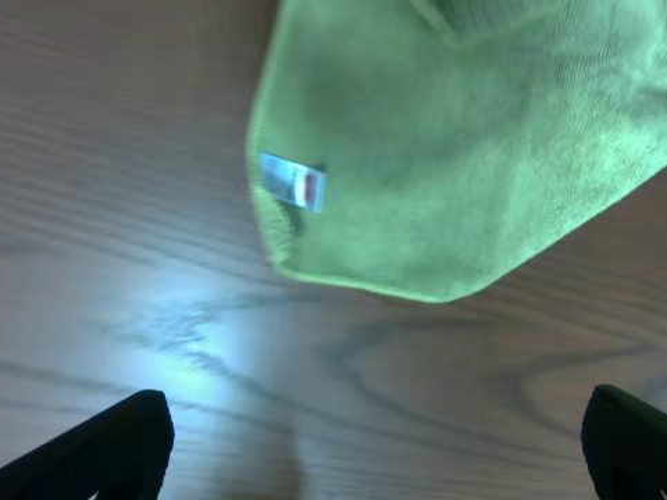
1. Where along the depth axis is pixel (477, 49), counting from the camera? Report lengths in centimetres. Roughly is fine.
24 centimetres
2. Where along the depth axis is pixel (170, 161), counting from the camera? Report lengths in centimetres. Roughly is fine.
23 centimetres
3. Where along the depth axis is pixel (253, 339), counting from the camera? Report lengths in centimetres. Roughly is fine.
26 centimetres
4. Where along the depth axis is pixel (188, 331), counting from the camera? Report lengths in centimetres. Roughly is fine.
25 centimetres
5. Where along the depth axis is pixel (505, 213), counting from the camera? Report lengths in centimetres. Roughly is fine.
25 centimetres
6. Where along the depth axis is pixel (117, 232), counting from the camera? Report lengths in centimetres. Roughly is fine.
24 centimetres
